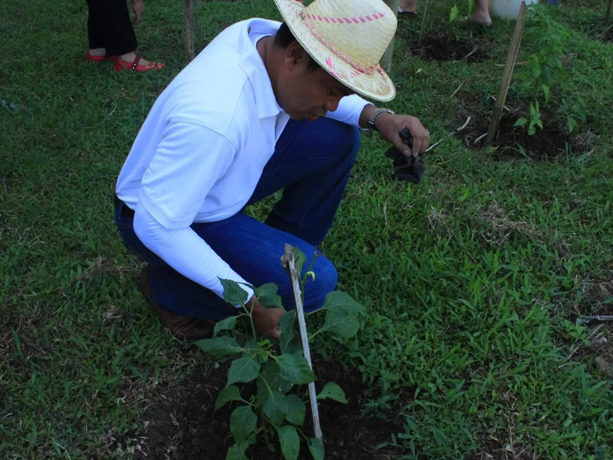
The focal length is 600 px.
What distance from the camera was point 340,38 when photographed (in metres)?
1.57

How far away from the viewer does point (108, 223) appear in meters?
2.76

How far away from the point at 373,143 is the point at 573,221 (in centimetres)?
111

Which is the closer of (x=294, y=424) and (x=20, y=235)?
(x=294, y=424)

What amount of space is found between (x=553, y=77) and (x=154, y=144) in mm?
2256

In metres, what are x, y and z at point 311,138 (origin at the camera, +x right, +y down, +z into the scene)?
(0.02, -0.32, 2.11)

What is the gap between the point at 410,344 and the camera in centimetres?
214

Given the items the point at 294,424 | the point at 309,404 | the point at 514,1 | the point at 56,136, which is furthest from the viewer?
the point at 514,1

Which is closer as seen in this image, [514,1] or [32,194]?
[32,194]

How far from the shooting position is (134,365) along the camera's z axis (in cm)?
214

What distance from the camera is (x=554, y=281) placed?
2.40 metres

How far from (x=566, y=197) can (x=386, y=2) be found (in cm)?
152

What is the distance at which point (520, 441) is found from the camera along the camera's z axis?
74.0 inches

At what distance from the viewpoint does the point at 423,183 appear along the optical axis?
9.79 feet

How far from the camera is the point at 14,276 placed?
2.48 m

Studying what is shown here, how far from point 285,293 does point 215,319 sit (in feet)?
1.22

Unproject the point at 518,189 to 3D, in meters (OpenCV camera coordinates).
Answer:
(1.06, -0.20, 2.93)

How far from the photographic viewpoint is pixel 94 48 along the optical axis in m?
4.06

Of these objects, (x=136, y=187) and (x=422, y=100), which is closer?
(x=136, y=187)

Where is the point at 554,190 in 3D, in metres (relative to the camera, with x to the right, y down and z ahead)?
(1.22, -0.19, 2.90)

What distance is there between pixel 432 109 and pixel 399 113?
0.20 m

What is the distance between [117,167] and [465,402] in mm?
2080

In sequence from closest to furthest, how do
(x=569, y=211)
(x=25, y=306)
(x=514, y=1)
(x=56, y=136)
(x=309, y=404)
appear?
(x=309, y=404) < (x=25, y=306) < (x=569, y=211) < (x=56, y=136) < (x=514, y=1)
